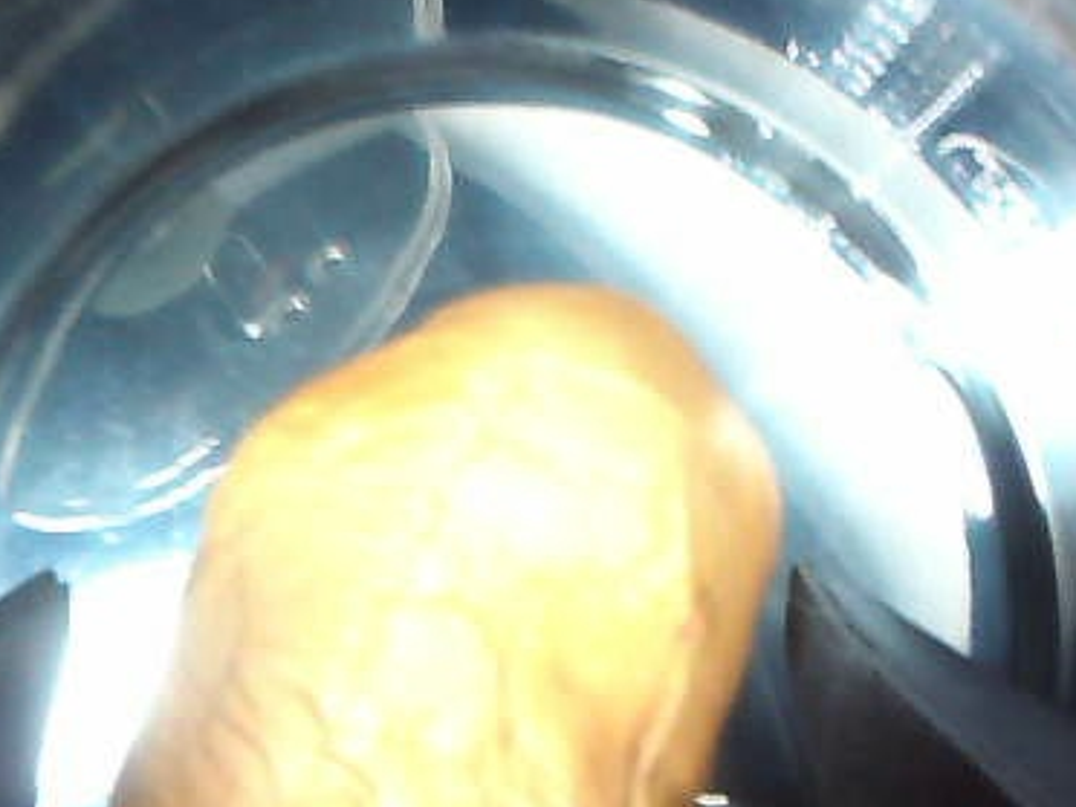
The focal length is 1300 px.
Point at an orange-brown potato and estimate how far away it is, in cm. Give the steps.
Position in the image: (415, 770)
Endpoints: (186, 603), (712, 740)
Span in pixels = sqrt((712 - 186)**2 + (740 - 603)**2) = 544 px
True span ~ 4.0 cm
Distance from the camera = focal length * true span / span in pixels = 1300 * 4.0 / 544 = 9.6 cm
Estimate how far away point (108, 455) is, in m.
0.171
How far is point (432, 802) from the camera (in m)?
0.091
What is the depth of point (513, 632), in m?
0.093
